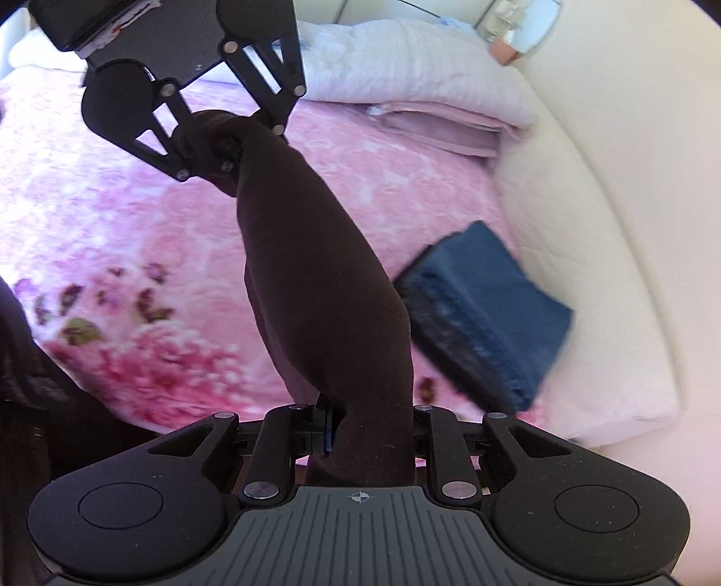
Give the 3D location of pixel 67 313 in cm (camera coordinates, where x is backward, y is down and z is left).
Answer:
(-37.9, 0.2, 43.5)

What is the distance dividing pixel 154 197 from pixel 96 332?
0.276 m

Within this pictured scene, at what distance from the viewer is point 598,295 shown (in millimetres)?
581

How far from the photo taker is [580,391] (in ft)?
1.845

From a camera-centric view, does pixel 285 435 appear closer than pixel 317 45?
Yes

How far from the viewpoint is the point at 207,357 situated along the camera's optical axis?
0.446 metres

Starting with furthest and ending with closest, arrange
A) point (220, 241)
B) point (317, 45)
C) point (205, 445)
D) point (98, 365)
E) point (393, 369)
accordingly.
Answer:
point (317, 45)
point (220, 241)
point (98, 365)
point (393, 369)
point (205, 445)

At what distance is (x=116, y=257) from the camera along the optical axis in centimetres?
44.4

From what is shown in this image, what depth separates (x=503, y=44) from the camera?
3.677 ft

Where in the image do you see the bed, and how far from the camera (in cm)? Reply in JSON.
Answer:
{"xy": [135, 253], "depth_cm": 46.2}

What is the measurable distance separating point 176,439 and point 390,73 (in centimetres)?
98.8

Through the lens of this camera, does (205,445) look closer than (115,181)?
Yes

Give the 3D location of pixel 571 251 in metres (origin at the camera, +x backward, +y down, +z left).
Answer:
(-0.665, -0.144, -0.522)

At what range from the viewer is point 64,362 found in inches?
13.94

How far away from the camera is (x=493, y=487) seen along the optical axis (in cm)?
6.8

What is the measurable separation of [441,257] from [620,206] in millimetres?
611

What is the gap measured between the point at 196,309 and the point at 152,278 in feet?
0.303

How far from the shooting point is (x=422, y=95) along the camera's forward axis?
784 mm
